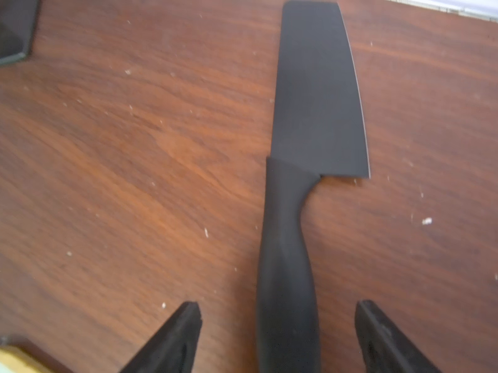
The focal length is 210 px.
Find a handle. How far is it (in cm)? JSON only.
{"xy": [287, 325], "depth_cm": 9.8}
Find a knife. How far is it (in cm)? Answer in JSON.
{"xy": [318, 130], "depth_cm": 15.5}
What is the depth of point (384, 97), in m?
0.169
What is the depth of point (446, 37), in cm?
19.4
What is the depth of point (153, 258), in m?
0.130
